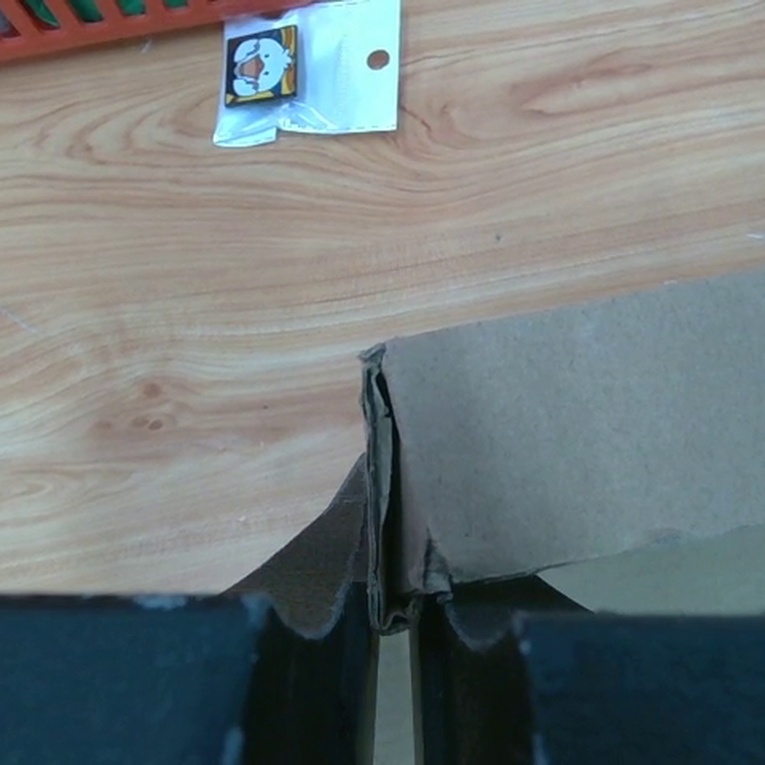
Taking the point where the gripper's fingers meet when closed as the origin, give the x, y, z location of the small packet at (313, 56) in cm along the camera axes, x right, y down, z forward.
(-3.0, -13.3, 8.8)
